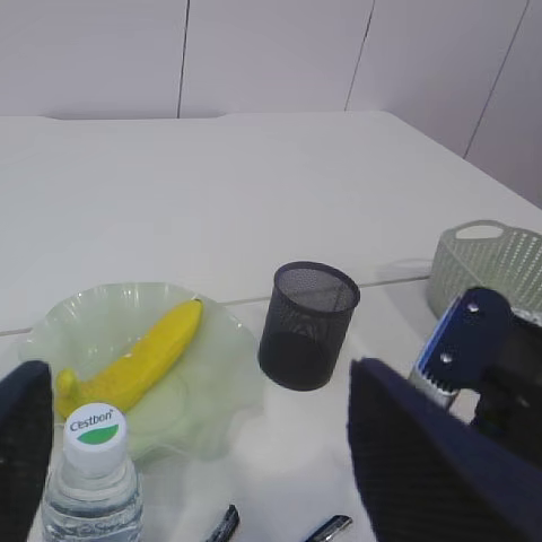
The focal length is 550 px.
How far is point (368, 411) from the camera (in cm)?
10.7
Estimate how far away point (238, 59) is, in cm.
112.2
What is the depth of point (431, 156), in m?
1.100
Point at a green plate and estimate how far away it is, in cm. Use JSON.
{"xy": [212, 390], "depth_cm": 53.9}
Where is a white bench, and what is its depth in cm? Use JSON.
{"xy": [112, 203], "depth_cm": 83.0}
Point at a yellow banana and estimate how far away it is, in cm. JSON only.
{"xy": [147, 349], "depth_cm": 52.7}
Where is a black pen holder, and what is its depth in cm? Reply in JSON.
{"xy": [308, 325], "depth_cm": 51.3}
